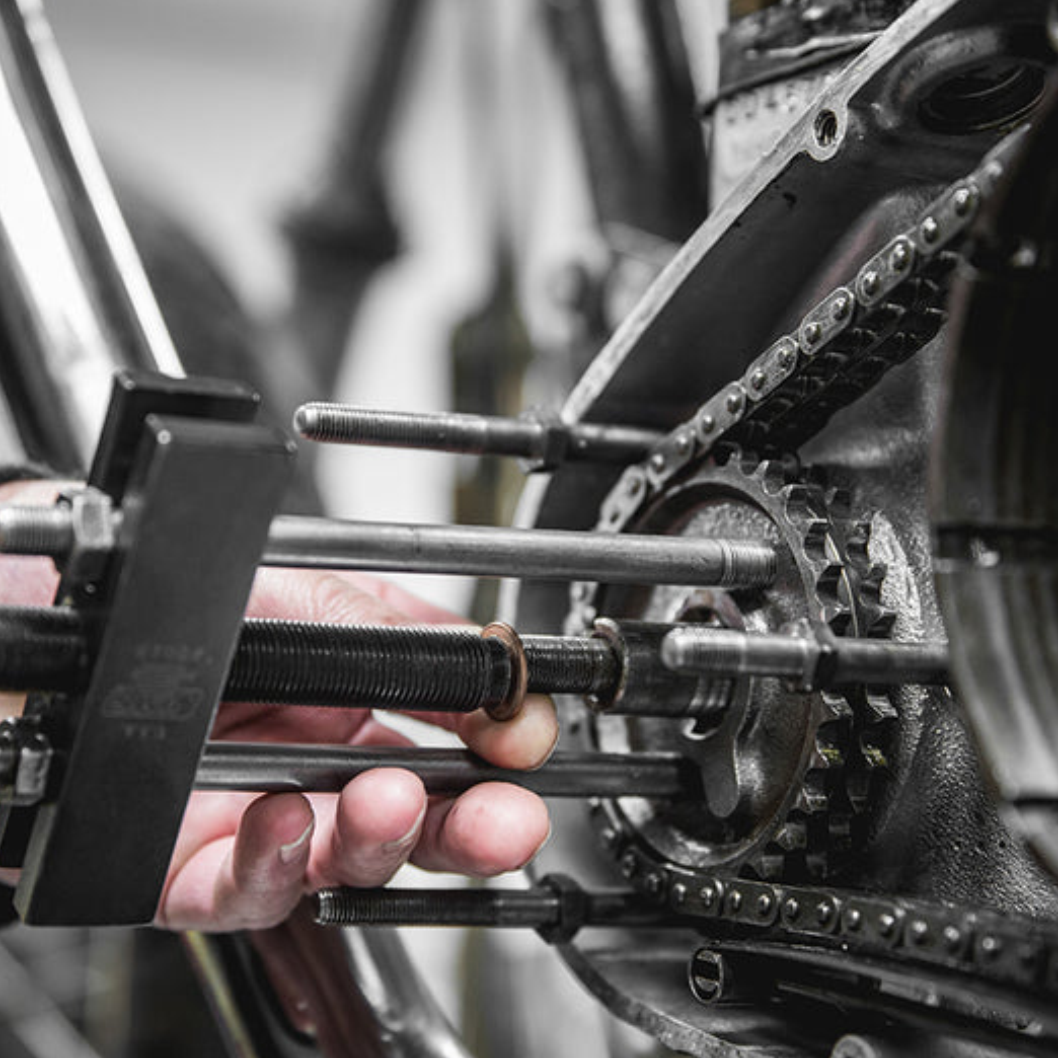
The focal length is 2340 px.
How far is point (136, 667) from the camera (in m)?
0.369
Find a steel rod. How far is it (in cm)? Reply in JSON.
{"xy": [452, 548], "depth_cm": 39.9}
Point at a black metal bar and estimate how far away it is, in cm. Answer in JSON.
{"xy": [438, 771], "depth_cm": 42.9}
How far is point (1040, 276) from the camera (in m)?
0.358
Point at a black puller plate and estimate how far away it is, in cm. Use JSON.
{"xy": [153, 669], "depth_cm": 37.0}
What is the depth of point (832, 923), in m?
0.394
